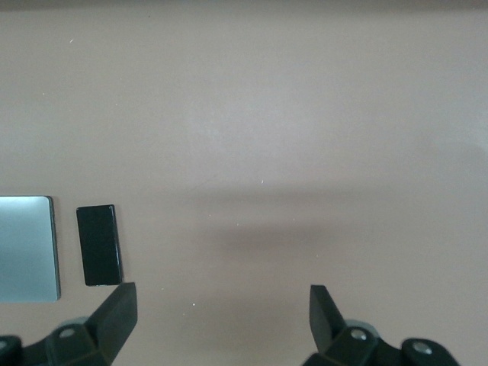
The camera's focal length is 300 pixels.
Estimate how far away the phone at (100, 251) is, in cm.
58.1
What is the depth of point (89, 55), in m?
0.540
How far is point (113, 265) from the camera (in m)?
0.569
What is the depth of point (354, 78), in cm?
53.1
